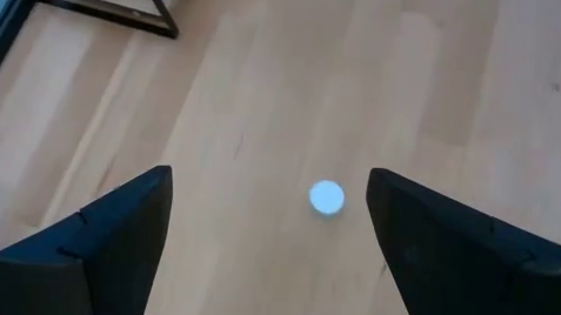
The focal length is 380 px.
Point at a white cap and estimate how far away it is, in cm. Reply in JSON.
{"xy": [328, 196], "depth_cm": 30.5}
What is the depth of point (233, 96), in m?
0.408
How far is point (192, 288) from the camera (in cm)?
35.7
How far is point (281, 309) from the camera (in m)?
0.341
